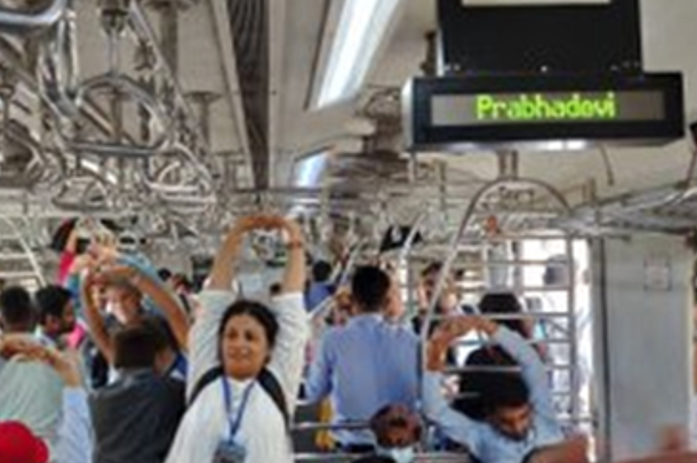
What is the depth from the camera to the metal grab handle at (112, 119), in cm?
204.1
